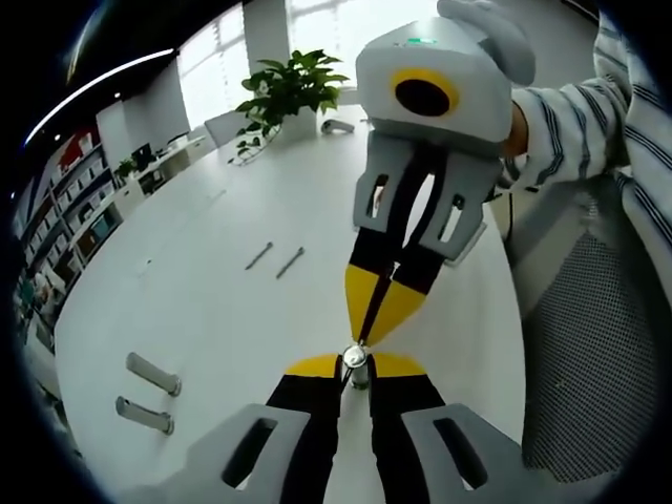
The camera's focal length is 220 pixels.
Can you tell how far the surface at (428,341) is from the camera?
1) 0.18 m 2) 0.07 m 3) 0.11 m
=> 1
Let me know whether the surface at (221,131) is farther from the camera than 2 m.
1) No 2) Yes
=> 1
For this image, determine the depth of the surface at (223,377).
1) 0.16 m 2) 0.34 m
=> 1
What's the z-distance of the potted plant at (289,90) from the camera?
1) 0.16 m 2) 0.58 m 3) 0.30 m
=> 2
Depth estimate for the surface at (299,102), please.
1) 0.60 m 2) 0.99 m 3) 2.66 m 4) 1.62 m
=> 1
